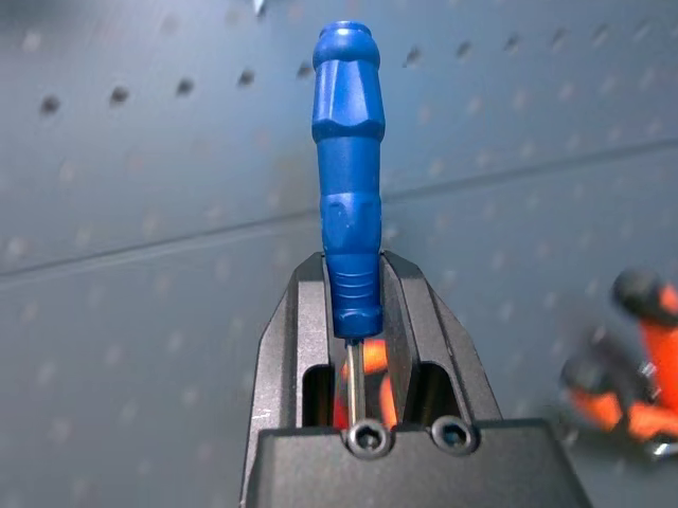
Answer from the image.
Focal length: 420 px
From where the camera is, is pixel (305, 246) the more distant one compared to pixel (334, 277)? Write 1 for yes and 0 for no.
1
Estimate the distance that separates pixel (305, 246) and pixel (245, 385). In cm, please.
Around 6.0 cm, point to point.
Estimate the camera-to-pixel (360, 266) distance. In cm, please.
About 12.0 cm from the camera.
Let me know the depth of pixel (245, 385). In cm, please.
I'd say 16.4 cm.
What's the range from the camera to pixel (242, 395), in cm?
Depth: 16.4 cm.
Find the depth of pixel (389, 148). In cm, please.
That's 17.8 cm.
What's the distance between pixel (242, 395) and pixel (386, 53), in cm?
Approximately 15.4 cm.
